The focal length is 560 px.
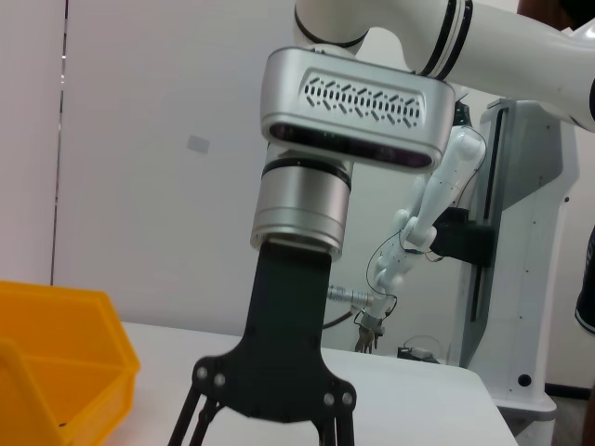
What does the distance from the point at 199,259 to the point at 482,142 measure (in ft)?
4.239

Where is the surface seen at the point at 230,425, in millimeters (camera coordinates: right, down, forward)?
(-57, 185, 527)

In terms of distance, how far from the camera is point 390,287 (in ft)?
6.282

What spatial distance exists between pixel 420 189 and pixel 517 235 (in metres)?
0.367

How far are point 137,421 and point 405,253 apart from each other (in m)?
1.452

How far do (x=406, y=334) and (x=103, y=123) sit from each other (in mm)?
1798

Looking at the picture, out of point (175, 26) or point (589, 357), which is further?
point (589, 357)

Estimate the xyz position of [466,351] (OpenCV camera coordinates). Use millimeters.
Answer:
(627, 455, 2049)

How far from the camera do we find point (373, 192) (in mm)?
2618

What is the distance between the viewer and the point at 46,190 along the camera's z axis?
0.801 metres

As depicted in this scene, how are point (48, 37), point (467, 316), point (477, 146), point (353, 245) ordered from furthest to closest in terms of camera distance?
1. point (353, 245)
2. point (467, 316)
3. point (477, 146)
4. point (48, 37)

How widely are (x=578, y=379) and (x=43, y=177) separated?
9.232 feet

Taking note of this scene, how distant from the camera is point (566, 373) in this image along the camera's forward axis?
2825 mm

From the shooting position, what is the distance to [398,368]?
0.718 m

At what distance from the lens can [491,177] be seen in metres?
1.949

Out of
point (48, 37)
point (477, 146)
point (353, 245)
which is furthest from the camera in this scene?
point (353, 245)

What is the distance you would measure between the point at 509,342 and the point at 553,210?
1.562 ft

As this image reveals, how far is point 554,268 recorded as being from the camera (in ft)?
6.300

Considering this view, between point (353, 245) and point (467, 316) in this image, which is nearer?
point (467, 316)

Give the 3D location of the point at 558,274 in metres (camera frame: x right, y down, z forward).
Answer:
(1.286, 0.238, 2.759)

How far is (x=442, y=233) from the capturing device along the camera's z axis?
6.481 ft

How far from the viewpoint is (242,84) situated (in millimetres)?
790

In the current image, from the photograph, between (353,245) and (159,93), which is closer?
(159,93)
